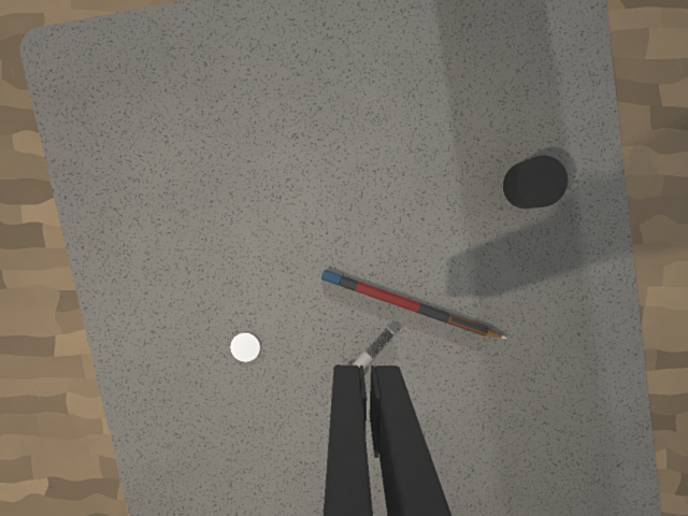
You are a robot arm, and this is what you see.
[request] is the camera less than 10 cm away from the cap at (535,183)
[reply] No
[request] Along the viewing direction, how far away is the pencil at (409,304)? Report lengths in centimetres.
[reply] 24.1 cm
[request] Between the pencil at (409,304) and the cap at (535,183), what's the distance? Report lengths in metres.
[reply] 0.107 m
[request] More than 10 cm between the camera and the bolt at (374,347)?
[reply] Yes
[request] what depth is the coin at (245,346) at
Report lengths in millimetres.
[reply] 248 mm
